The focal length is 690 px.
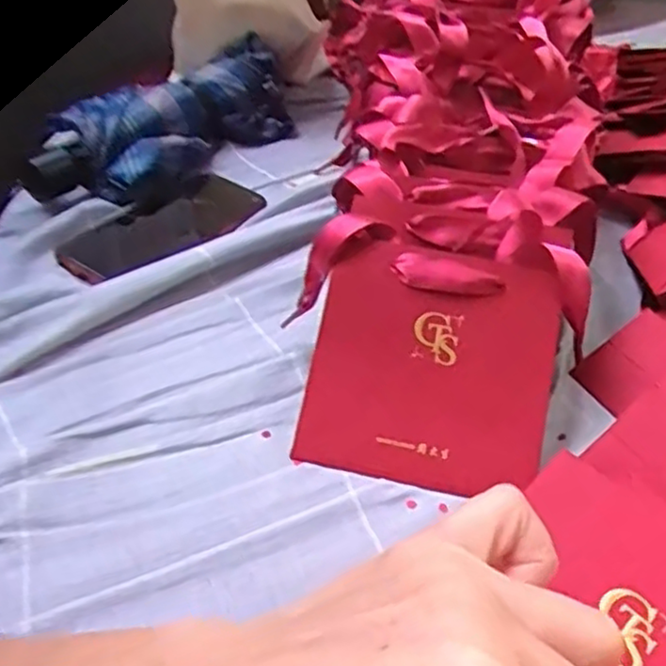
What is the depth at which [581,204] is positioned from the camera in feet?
1.400

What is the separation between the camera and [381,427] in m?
0.397

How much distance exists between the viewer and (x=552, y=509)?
0.337m

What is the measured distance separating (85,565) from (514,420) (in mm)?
243

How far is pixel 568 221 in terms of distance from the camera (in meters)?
0.430

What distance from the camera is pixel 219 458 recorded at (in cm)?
39.5

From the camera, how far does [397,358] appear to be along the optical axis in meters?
0.407

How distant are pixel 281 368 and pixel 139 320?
0.104 m

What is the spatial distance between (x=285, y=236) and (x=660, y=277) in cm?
27.8

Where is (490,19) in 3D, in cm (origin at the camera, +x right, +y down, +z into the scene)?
(12.5, -24.8, 54.2)

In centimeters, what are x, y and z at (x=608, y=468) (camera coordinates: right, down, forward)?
(14.0, 6.9, 34.7)

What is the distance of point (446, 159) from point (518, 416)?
193 millimetres

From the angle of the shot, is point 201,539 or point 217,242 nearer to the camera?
point 201,539

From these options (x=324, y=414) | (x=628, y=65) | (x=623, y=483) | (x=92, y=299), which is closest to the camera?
(x=623, y=483)

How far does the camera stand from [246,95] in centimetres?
66.4

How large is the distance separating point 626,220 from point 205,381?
1.332ft

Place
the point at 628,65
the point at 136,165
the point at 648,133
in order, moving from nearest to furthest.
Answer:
the point at 136,165 < the point at 648,133 < the point at 628,65

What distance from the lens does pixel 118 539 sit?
1.163ft

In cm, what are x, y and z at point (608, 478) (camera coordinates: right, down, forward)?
(13.8, 7.3, 34.4)

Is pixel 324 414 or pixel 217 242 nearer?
pixel 324 414

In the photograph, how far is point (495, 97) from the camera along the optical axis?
492 millimetres

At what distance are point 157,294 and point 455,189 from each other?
0.709 ft

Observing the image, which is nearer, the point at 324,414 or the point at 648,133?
the point at 324,414
